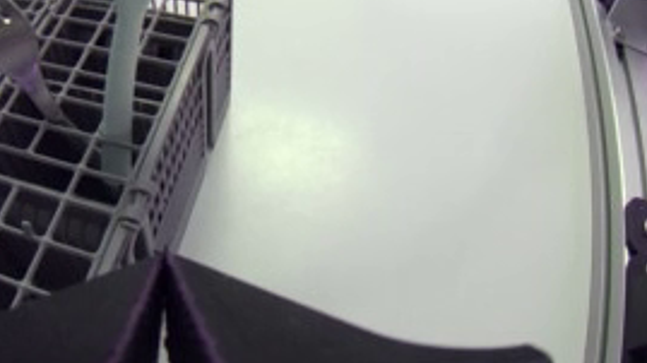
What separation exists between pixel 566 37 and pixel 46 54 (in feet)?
1.412

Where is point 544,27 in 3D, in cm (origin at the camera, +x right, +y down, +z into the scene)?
(20.8, -12.8, 45.4)

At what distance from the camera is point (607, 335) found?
0.283 metres

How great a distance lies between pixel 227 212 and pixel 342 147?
0.087 metres

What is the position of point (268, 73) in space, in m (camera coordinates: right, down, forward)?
(-0.038, -0.075, 0.374)

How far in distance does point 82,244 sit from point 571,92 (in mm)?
390

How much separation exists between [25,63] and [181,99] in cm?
6.5

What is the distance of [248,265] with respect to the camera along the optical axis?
299 millimetres

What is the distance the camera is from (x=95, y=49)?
20.4 centimetres

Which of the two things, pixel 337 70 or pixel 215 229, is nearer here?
pixel 215 229

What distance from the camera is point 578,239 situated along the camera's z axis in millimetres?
343

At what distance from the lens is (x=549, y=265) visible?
0.330 metres

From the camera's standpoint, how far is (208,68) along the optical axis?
253 millimetres

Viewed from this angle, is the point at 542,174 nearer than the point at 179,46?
No

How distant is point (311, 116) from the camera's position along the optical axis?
0.360m

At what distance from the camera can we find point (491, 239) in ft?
1.094

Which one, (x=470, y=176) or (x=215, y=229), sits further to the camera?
(x=470, y=176)
